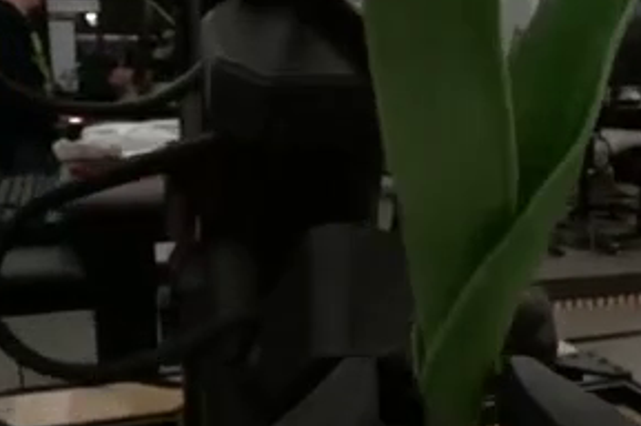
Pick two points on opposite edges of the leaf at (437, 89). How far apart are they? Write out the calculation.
Real size ~ 1.7 cm
Edge pixels: (378, 99), (507, 79)
Apparent size = sqrt((507 - 378)**2 + (99 - 79)**2) = 131 px
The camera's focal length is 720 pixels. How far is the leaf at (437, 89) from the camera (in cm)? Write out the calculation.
Distance from the camera = focal length * real size / apparent size = 720 * 1.7 / 131 = 9.3 cm
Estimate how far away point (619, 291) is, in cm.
370.8
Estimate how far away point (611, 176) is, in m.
4.953
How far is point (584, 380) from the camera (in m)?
0.663
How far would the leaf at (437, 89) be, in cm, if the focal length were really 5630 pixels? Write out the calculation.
Distance from the camera = focal length * real size / apparent size = 5630 * 1.7 / 131 = 73.1 cm
